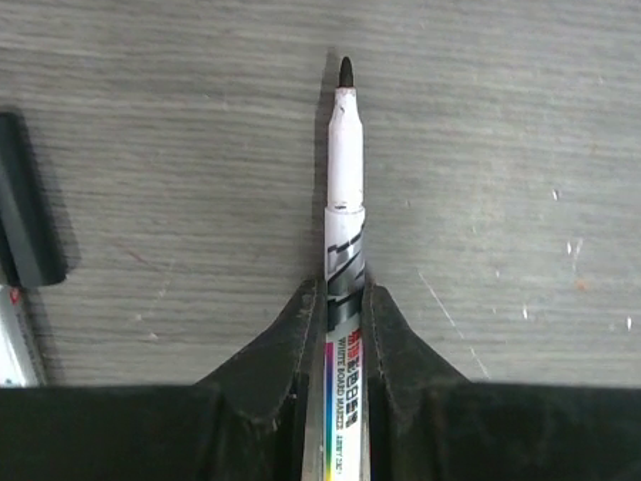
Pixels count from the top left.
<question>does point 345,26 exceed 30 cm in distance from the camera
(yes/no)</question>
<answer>no</answer>
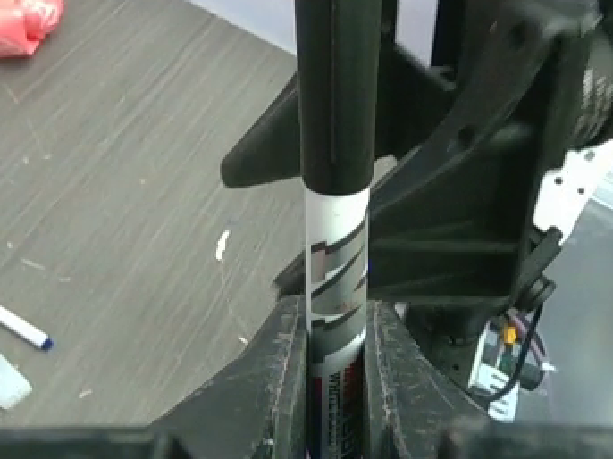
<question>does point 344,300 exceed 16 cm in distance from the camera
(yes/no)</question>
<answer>no</answer>
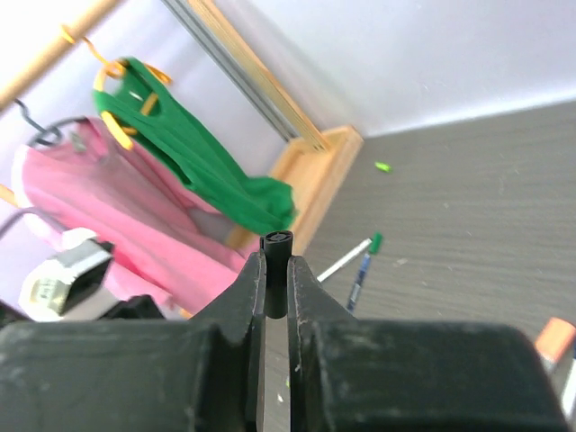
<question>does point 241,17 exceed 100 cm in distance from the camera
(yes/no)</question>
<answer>no</answer>
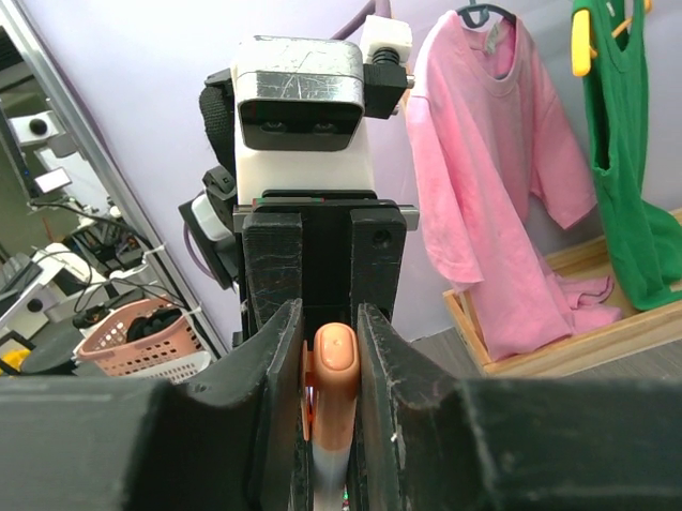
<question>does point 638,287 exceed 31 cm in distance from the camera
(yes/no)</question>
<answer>yes</answer>
